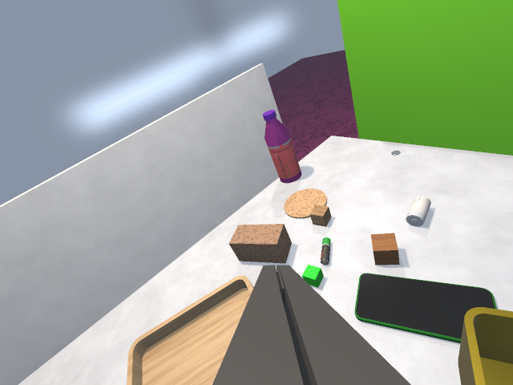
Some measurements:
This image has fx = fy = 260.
Q1. I'm aiming for the cube at (x=321, y=215): left or right from here?
A1. Right.

Q2. From where the fingers are now, what move reaches the tray at (x=190, y=339)? Give all three directions.
A2. Left by 118mm; down by 196mm; forward by 256mm.

Q3. In 3D, how far are the fingertips from the phone?
A3. About 282mm.

Q4. Report the battery at (x=418, y=211)'s offset above or below the gripper's aim line in the gripper's own frame.
A4. Up by 8mm.

Q5. Report the distance the cube at (x=321, y=215) lies ahead of the fingertips along the gripper's heading.
A5. About 344mm.

